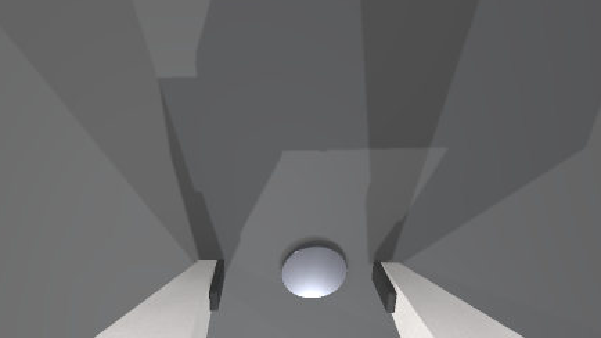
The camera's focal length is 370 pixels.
(1) How far apart, point to point, are pixel <531, 18> and the coin at <313, 270>?
Solution: approximately 0.090 m
(2) What depth would a depth sensor at the camera report for the coin at <313, 270>?
Solution: approximately 0.119 m
(3) which one is more distant pixel <112, 165> or pixel <233, 286>
Solution: pixel <233, 286>
(4) Range to pixel <399, 218>?
Solution: approximately 0.117 m
(5) Tell me how far it is between pixel <486, 63> and pixel <207, 161>.
Solution: approximately 0.077 m
(6) Need the farther of pixel <560, 337> and pixel <531, 18> from the camera.
Solution: pixel <560, 337>
